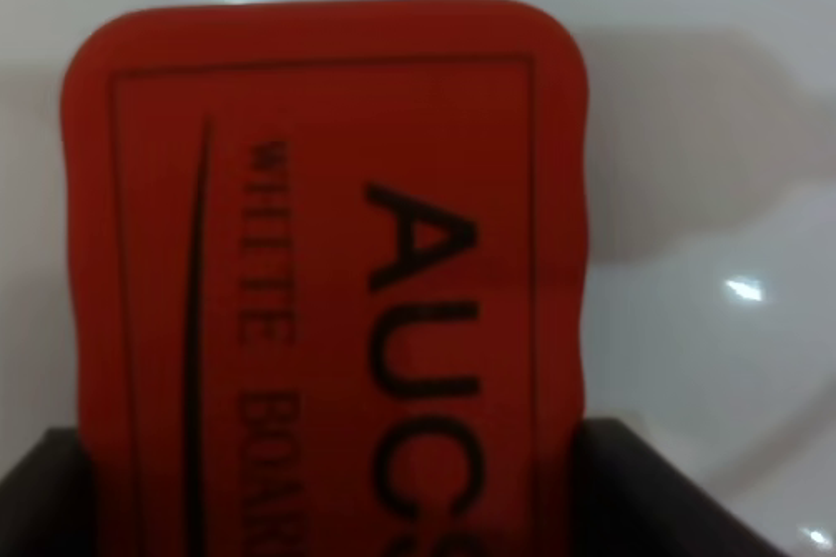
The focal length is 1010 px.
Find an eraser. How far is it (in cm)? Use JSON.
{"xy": [321, 240], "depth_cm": 10.8}
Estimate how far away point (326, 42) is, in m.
0.11
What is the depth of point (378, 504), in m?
0.11
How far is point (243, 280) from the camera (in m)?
0.11
